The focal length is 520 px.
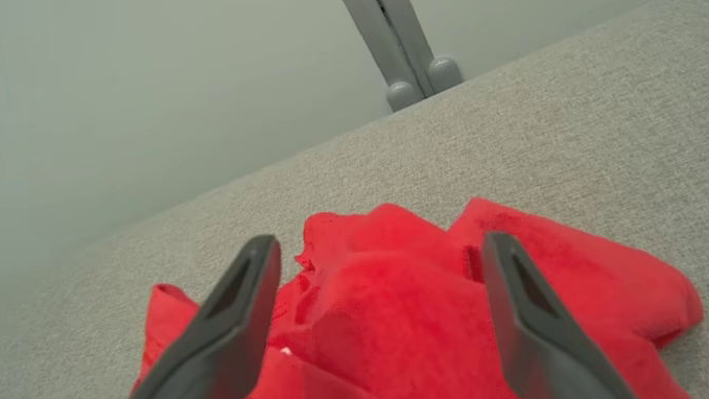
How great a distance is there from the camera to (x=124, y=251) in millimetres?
396

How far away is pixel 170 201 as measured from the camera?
0.719 m

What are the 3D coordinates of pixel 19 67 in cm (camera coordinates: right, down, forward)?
(-38.7, -15.3, 59.3)

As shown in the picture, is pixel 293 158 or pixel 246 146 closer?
pixel 293 158

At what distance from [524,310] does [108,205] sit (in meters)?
0.739

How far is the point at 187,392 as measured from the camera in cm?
7.1

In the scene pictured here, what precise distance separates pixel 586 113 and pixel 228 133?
0.485 meters

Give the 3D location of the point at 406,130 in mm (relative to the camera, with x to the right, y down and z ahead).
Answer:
(35, -46, 338)

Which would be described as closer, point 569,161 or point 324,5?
point 569,161

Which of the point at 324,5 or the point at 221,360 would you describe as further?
the point at 324,5

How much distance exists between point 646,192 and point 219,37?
49.3 centimetres

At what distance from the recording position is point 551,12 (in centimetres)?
57.5

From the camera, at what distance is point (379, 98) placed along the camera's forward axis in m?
0.637

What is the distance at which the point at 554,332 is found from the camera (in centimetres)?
7.9

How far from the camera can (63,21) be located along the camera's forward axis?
0.563 meters

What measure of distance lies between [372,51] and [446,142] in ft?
1.077

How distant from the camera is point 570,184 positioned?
0.233 m
